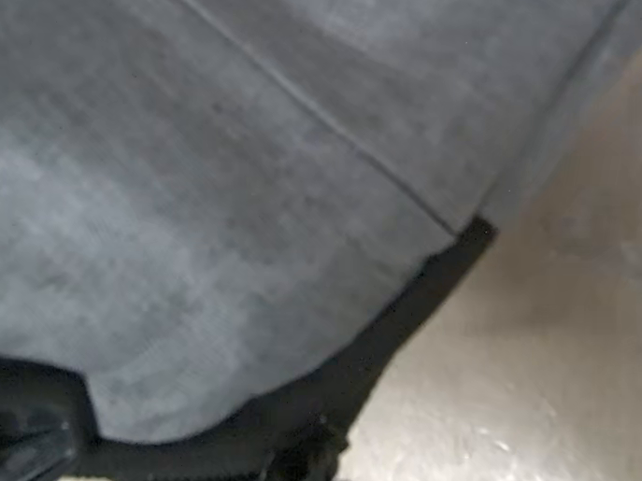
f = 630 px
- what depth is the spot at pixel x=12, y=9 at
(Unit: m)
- 0.081 metres.
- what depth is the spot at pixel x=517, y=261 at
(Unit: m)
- 0.127 metres.
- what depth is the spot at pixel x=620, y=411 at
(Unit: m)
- 0.123 metres.
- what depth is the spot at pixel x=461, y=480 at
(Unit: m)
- 0.140 metres.
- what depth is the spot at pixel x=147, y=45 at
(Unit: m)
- 0.080 metres.
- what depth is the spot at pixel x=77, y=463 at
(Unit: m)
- 0.096 metres.
